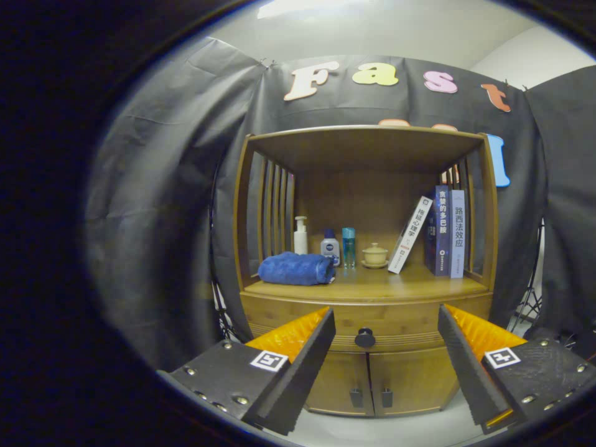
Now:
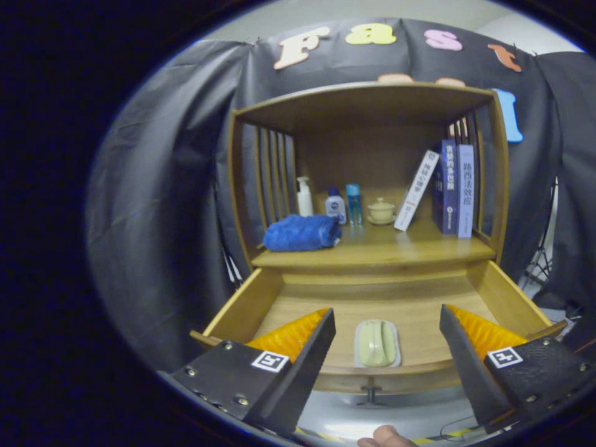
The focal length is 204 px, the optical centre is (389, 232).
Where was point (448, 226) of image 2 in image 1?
[440, 268]
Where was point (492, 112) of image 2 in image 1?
[482, 156]
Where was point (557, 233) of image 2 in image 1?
[545, 272]
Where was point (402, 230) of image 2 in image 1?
[396, 273]
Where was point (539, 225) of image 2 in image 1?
[527, 265]
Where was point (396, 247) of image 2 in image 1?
[390, 286]
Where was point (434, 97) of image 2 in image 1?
[429, 142]
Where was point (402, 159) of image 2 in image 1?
[397, 204]
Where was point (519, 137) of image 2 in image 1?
[507, 181]
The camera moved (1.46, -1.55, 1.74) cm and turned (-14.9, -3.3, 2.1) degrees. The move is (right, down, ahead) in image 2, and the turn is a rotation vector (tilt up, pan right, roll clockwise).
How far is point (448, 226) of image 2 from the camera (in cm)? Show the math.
In image 1: (440, 268)
Lens distortion: too large to triangulate
Estimated depth ≈ 48.3 cm
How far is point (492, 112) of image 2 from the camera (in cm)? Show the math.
In image 1: (482, 156)
Lens distortion: too large to triangulate
Estimated depth ≈ 31.0 cm
